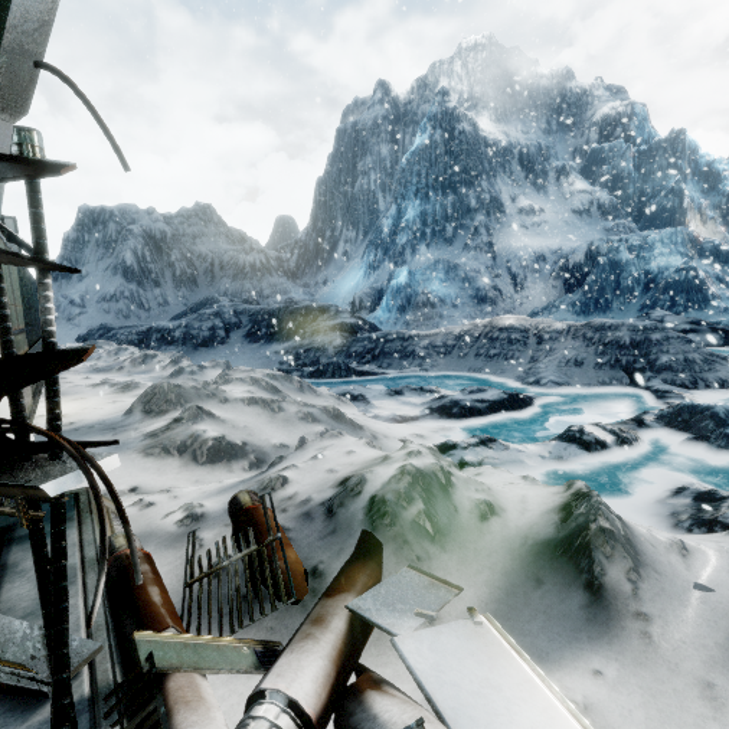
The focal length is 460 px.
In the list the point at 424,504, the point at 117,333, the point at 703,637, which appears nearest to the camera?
the point at 703,637

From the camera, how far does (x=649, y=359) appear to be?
467 inches

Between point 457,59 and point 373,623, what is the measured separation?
58.3 m

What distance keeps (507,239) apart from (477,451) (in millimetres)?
31055

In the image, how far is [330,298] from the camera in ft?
137

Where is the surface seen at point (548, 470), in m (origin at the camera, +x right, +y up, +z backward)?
(2.62, -1.52, -6.67)

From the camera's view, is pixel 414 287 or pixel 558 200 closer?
pixel 414 287

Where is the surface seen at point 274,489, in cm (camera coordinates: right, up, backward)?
(-72, -100, -365)

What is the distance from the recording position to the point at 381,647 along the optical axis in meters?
2.29

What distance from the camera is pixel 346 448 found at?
4.37m

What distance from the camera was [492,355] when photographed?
1504cm

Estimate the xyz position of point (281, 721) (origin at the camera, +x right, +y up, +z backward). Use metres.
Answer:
(-0.29, -1.24, -1.58)

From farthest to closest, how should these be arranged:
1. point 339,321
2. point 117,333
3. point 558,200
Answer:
1. point 558,200
2. point 117,333
3. point 339,321

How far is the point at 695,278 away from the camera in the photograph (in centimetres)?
2260

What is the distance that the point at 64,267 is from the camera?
155 centimetres

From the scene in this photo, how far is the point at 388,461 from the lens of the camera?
3.69m

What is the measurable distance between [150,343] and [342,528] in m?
20.3

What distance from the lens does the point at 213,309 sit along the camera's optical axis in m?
24.9

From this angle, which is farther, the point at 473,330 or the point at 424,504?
the point at 473,330

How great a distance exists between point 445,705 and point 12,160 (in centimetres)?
237

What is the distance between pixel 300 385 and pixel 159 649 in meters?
9.03
